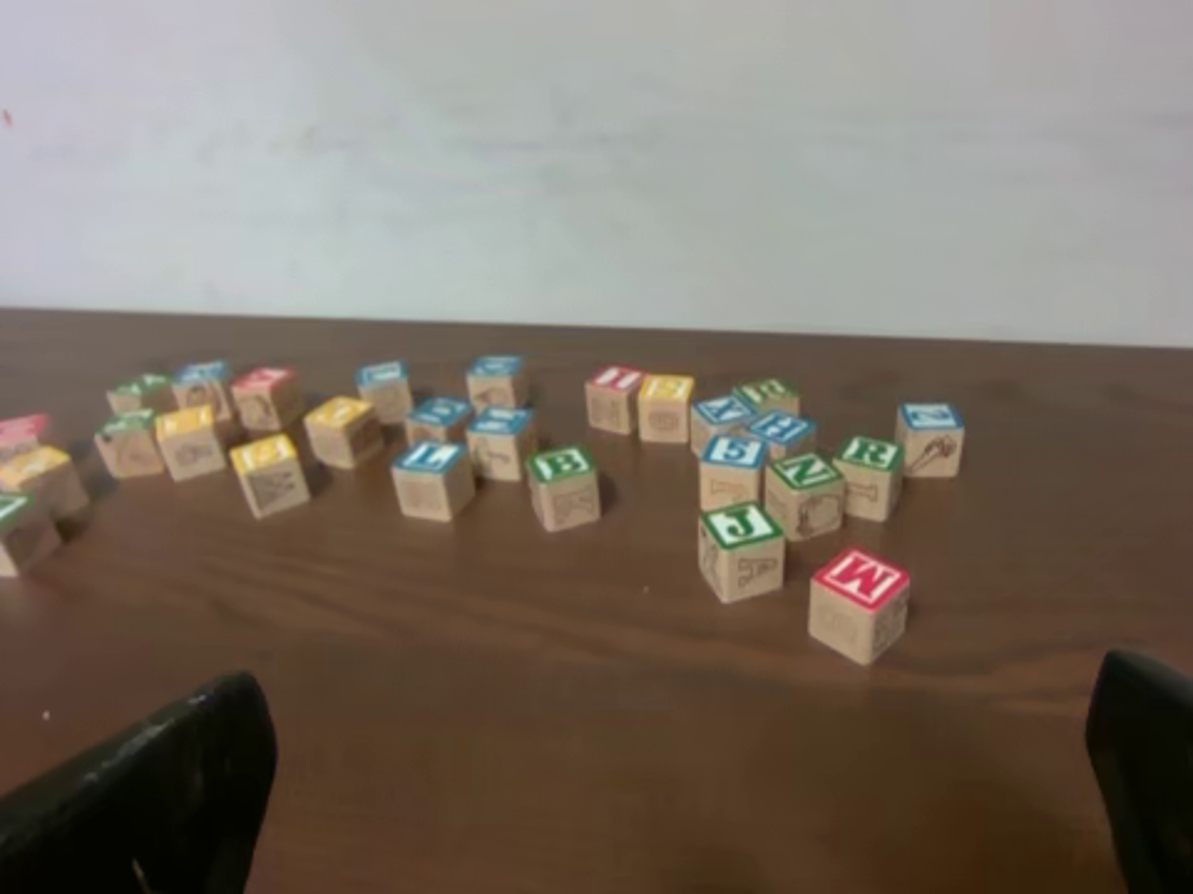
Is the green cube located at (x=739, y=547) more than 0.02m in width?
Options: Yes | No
Yes
